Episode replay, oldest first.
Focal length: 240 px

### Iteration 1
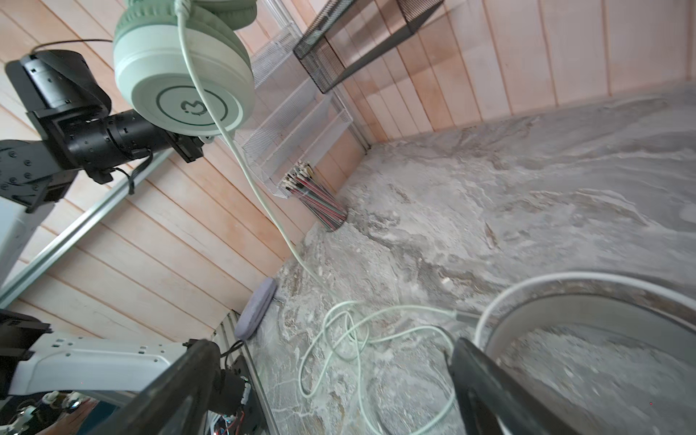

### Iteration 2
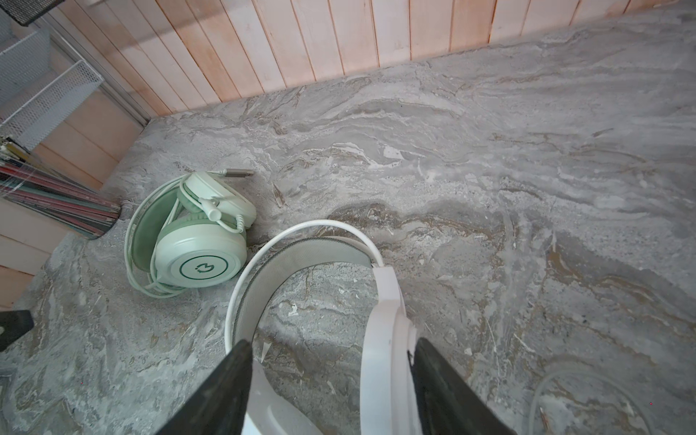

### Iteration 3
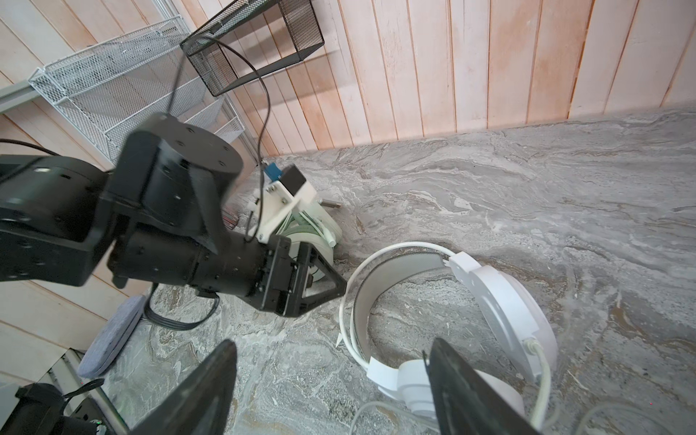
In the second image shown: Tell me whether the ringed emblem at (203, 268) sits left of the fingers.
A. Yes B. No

A. Yes

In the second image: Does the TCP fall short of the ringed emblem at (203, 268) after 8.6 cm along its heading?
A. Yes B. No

A. Yes

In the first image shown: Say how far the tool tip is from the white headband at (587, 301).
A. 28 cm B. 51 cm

A. 28 cm

